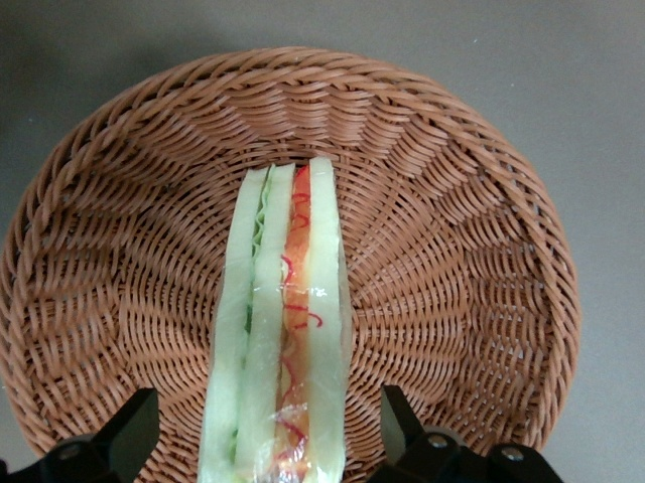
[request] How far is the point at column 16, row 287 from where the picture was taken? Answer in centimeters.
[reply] About 18.6 centimeters.
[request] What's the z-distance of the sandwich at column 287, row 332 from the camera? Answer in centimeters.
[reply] Roughly 14.7 centimeters from the viewpoint.
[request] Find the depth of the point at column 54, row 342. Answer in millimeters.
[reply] Roughly 209 millimeters.
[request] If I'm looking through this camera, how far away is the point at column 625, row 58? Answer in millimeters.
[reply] 225 millimeters, roughly.
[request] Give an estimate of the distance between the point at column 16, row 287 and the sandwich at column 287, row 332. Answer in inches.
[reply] Close to 5.5 inches.
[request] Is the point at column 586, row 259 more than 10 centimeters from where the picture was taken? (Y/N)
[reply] Y.
